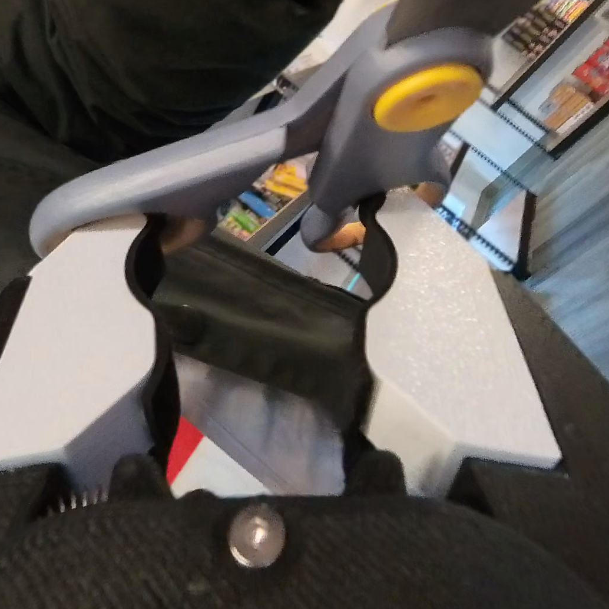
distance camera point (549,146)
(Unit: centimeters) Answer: 391.5 centimeters.
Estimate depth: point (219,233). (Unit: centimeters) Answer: 32.1 centimeters or so.
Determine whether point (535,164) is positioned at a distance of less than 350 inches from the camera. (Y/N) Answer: Y
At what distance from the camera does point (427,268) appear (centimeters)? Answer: Point (427,268) sits about 9.4 centimeters away.
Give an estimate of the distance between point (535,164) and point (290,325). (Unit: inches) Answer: My estimate is 179.3 inches.
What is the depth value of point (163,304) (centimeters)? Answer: 24.8 centimeters or so.
